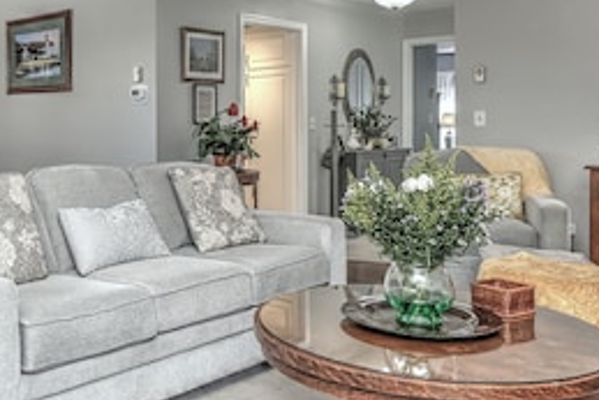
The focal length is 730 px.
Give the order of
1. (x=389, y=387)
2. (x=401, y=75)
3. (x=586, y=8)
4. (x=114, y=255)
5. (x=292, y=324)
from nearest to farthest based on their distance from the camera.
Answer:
(x=389, y=387)
(x=292, y=324)
(x=114, y=255)
(x=586, y=8)
(x=401, y=75)

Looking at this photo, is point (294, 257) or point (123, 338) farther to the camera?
point (294, 257)

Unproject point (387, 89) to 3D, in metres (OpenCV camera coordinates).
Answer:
(0.95, -1.29, 8.69)

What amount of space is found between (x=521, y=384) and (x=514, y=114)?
157 inches

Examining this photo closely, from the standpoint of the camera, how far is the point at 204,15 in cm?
590

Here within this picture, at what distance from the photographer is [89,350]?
2468mm

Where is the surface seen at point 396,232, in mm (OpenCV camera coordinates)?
(273, 90, 2344)

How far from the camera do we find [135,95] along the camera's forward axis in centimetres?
559

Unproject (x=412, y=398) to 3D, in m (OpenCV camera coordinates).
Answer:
(0.26, 0.49, 2.00)

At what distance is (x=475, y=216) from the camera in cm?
239

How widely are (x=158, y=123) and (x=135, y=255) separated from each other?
95.6 inches

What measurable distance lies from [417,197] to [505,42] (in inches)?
147

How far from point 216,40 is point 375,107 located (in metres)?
2.86

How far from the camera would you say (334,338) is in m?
2.28

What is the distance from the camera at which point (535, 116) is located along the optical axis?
222 inches

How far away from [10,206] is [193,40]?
321 cm

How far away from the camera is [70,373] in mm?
2442

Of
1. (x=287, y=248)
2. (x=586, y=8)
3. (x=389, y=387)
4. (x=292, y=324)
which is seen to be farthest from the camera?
(x=586, y=8)

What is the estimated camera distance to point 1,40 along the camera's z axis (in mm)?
6544

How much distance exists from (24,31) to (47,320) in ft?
15.6

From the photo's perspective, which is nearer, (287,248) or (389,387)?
(389,387)

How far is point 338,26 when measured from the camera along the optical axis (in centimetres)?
770
